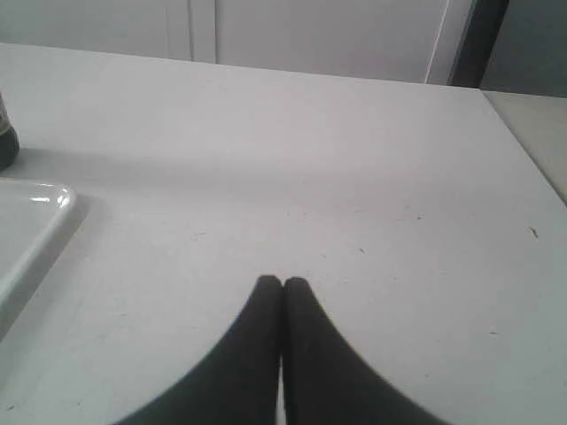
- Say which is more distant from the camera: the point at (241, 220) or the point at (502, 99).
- the point at (502, 99)
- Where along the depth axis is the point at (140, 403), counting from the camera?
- about 0.256 metres
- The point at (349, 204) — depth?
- about 0.426 metres
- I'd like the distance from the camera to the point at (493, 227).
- about 0.411 metres
